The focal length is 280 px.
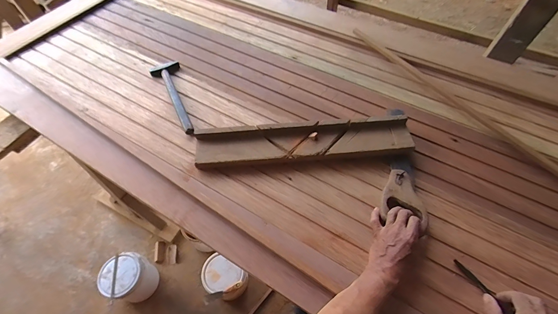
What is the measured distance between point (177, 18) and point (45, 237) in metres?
1.348

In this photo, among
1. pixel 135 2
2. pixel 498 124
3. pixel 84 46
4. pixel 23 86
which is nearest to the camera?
pixel 498 124

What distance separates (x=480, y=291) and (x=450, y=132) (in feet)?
1.239

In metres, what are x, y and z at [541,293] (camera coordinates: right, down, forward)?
(0.490, 0.255, 0.519)

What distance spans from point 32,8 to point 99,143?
1.470 meters

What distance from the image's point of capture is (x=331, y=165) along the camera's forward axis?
67.1cm

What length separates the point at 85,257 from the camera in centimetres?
140.4

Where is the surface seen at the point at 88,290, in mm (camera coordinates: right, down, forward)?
(-904, 633, 1320)

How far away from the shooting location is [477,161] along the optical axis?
2.208ft

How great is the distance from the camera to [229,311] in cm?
125.9

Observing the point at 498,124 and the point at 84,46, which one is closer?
the point at 498,124

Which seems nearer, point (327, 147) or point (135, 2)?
point (327, 147)

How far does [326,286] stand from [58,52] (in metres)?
1.093

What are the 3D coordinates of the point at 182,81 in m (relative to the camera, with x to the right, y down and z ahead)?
(-0.295, -0.229, 0.848)

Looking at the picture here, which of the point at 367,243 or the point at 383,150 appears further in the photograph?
the point at 383,150

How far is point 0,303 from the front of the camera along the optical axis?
1294 millimetres

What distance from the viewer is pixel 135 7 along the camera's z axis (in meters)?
1.080

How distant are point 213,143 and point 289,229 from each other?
0.280 metres

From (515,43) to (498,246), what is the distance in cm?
120.7

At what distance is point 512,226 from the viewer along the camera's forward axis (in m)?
0.584

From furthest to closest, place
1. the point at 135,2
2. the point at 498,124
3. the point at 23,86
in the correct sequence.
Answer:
1. the point at 135,2
2. the point at 23,86
3. the point at 498,124

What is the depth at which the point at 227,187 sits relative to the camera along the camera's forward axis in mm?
648

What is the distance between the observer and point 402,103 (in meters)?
0.786
